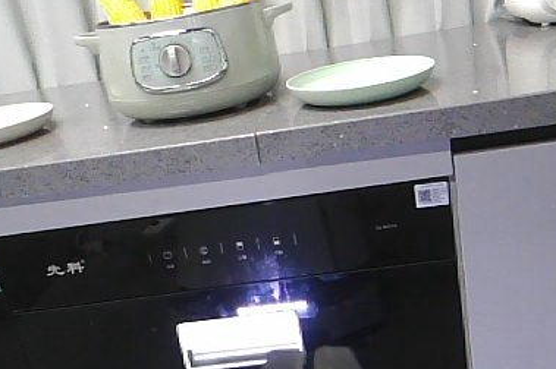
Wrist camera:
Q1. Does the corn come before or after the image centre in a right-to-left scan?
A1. after

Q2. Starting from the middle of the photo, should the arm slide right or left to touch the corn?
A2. left

